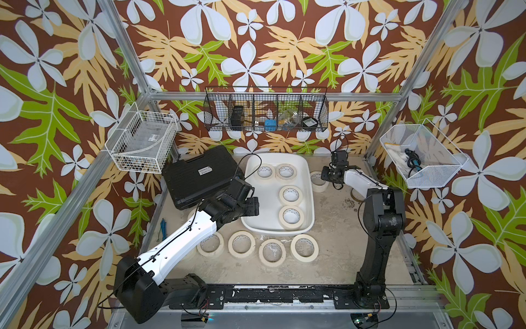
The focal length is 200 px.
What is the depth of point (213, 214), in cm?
53.3
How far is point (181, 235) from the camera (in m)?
0.470
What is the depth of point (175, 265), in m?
0.464
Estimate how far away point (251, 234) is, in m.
0.893
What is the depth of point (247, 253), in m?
0.825
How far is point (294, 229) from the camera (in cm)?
92.0
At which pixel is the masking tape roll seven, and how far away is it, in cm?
(242, 244), 88.8 cm
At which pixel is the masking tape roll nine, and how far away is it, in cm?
(272, 252), 86.7 cm
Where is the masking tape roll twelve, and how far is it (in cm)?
(304, 248), 88.0 cm
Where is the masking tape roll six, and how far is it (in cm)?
(285, 171), 115.4 cm
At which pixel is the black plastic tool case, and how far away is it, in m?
(198, 177), 1.044 m
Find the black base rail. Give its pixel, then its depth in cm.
(343, 295), 76.1 cm
